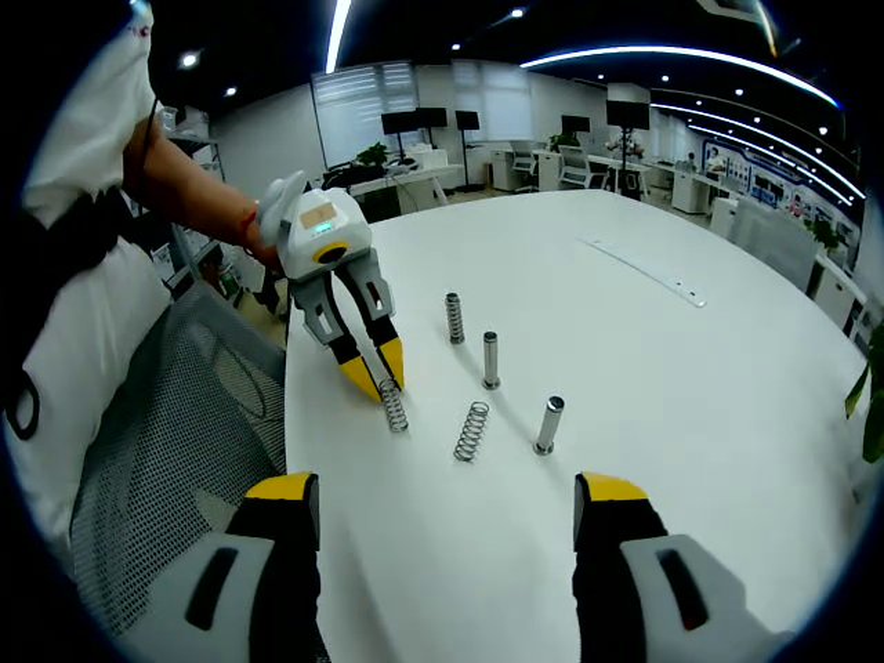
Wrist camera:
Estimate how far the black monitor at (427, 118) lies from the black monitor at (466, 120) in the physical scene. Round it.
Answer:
68 centimetres.
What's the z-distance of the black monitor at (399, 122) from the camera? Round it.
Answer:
341 centimetres.
